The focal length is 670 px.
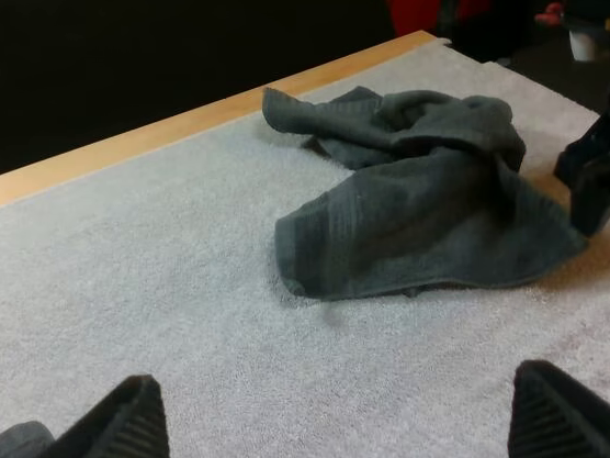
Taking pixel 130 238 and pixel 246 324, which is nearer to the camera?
pixel 246 324

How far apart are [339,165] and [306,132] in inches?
1.98

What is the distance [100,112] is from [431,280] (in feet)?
1.97

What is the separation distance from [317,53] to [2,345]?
71.5 centimetres

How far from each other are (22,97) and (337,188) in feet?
1.81

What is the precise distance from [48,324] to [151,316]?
8.4cm

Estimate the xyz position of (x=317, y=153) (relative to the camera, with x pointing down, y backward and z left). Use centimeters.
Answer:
(-8.3, -73.6, -1.4)

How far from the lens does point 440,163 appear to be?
57.8 cm

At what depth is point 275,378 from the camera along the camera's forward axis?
50.5 centimetres

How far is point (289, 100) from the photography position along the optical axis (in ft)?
2.30

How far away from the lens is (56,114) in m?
0.93

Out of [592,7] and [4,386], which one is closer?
[592,7]

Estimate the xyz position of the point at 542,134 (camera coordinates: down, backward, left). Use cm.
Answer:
(-10.5, -75.0, -26.4)

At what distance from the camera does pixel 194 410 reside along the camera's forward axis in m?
0.49

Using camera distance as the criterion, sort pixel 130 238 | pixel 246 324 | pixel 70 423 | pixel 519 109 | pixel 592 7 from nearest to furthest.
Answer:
pixel 592 7
pixel 70 423
pixel 246 324
pixel 130 238
pixel 519 109

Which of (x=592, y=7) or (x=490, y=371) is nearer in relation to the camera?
(x=592, y=7)

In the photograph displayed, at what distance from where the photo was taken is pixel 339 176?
70.2 centimetres

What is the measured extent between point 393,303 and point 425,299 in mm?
28

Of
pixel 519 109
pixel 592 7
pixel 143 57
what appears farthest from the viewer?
pixel 143 57

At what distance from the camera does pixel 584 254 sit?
1.963ft

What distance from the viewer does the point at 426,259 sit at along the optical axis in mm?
568

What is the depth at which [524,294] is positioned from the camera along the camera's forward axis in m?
0.56

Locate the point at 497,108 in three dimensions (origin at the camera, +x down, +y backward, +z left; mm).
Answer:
(-114, -639, -182)
